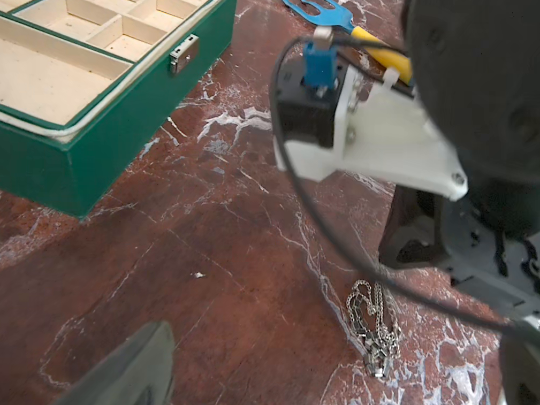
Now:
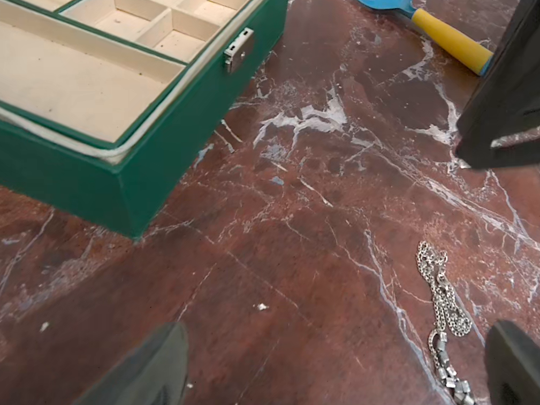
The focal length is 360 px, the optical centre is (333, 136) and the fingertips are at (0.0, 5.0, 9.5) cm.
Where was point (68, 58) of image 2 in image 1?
[20, 55]
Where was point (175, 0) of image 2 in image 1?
[126, 8]
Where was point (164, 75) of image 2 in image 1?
[112, 72]
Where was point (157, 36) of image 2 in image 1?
[107, 39]
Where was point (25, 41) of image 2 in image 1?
out of view
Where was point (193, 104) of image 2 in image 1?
[139, 97]
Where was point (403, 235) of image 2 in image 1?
[330, 217]
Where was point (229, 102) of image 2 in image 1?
[176, 102]
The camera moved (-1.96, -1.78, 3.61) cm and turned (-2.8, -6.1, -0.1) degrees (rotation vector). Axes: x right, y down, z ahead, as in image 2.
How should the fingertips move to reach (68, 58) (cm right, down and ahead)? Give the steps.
Same point in image 1: (20, 55)
Lens distortion: small
Corrected for the turn = (20, 55) rotated by (2.8, 6.1, 0.1) degrees = (79, 43)
Disparity in y = 43 - 58 = -15 px
Pixels from centre = 43 - 136 = -93 px
Depth = (focal length × move down - pixels from centre × move ahead) / disparity = (360 × (-1.78) - (-93) × 3.61) / (-15) = (-640.8 - (-335.73)) / (-15) = -305.07 / (-15) = 20.3 cm
Right of the camera ≈ -14.9 cm
Down from the camera ≈ -4.1 cm
Offset = (right, down, depth) - fingertips = (-14.9, -4.1, 20.3) - (0.0, 5.0, 9.5) = (-14.9, -9.1, 10.8) cm
If I closed now, would that point be between the fingertips? no
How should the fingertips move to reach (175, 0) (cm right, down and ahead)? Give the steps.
Same point in image 1: (126, 8)
Lens distortion: small
Corrected for the turn = (126, 8) rotated by (2.8, 6.1, 0.1) degrees = (171, -5)
Disparity in y = -5 - 0 = -5 px, too small to triangulate
Depth by eye ≈ 25.4 cm
Right of the camera ≈ -11.1 cm
Down from the camera ≈ -9.0 cm
Offset = (right, down, depth) - fingertips = (-11.1, -9.0, 25.4) - (0.0, 5.0, 9.5) = (-11.1, -14.0, 15.9) cm
If I closed now, would that point be between the fingertips? no
